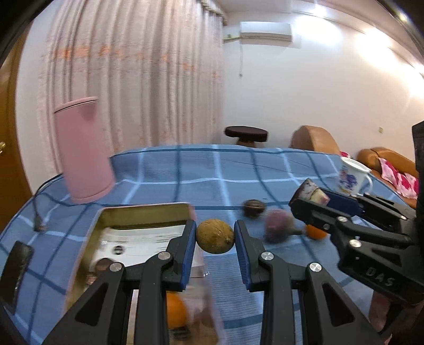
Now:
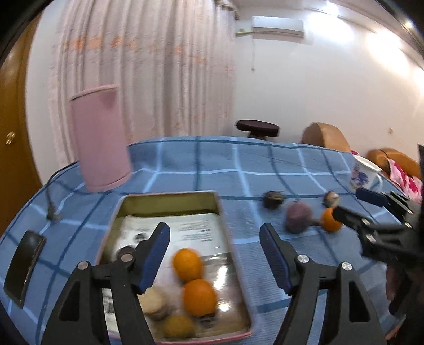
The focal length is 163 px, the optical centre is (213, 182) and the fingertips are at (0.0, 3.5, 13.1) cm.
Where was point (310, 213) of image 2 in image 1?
[291, 221]
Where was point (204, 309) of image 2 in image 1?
[173, 323]
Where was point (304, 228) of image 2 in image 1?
[284, 237]
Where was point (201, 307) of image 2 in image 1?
[170, 320]
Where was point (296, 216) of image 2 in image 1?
[275, 225]
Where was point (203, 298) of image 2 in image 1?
[172, 312]
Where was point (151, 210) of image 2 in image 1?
[128, 222]
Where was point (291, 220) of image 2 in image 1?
[271, 228]
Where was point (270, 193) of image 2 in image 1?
[249, 202]
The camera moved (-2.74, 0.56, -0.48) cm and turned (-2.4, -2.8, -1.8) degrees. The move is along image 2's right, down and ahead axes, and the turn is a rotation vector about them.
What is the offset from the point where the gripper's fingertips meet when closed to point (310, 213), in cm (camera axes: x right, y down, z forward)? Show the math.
Match in image 1: (291, 221)
Lens distortion: too large to triangulate
Depth ~ 21.3 cm
Right of the camera ~ 14.8 cm
Down from the camera ~ 4.7 cm
Offset = (right, down, depth) - fingertips = (14.8, 4.7, 21.3) - (0.0, 3.5, 13.1) = (14.8, 1.2, 8.2) cm
Is that point where the fingertips would close? no
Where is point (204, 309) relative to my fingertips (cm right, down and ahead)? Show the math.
Match in image 1: (173, 323)
Lens distortion: too large to triangulate
Depth ~ 11.7 cm
Right of the camera ~ -0.8 cm
Down from the camera ~ 11.6 cm
Offset = (right, down, depth) - fingertips = (-0.8, 11.6, 11.7) - (0.0, 3.5, 13.1) = (-0.8, 8.1, -1.4) cm
Is that point where the fingertips would close? no
